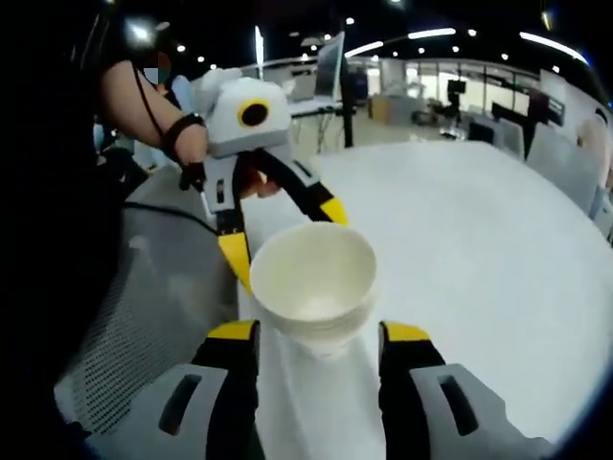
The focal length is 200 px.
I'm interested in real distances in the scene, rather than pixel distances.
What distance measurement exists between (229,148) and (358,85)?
5650mm

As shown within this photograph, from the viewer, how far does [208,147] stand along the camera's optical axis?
160 millimetres

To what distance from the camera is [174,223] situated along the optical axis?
8.69 inches

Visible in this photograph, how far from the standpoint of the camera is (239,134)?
0.151 metres

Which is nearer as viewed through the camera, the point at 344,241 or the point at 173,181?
the point at 344,241

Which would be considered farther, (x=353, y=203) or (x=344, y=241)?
(x=353, y=203)

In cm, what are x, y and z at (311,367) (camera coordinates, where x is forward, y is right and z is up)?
(16.0, -0.5, -12.5)

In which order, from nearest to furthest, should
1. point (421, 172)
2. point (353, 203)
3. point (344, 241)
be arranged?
1. point (344, 241)
2. point (353, 203)
3. point (421, 172)

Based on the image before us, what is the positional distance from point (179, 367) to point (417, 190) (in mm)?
446

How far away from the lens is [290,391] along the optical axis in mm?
141

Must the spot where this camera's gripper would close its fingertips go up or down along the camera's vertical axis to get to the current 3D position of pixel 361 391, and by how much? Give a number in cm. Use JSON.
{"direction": "down", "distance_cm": 8.4}

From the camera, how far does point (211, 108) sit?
13.7 centimetres

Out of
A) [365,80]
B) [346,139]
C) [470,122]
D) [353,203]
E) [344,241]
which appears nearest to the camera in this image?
[344,241]

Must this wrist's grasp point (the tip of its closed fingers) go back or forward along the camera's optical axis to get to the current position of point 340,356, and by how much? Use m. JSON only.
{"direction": "forward", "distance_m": 0.039}

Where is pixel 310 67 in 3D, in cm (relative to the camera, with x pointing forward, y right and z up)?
(437.3, -17.9, 472.1)

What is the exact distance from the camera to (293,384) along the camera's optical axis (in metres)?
0.147

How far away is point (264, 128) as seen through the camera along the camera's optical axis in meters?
0.158

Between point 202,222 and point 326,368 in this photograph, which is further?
point 202,222

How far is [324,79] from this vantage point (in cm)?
56.0

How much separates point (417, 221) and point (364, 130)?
431.0 cm

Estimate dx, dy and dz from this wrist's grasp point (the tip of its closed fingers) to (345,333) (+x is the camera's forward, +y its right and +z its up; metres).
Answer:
(-0.032, 0.003, 0.004)

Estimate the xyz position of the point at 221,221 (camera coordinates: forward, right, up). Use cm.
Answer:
(14.9, -7.5, 0.9)

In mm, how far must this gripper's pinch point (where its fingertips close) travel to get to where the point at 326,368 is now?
76

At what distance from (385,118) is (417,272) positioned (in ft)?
16.750

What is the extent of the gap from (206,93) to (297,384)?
0.272 metres

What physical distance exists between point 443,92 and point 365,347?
5467 millimetres

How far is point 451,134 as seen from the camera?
348.8cm
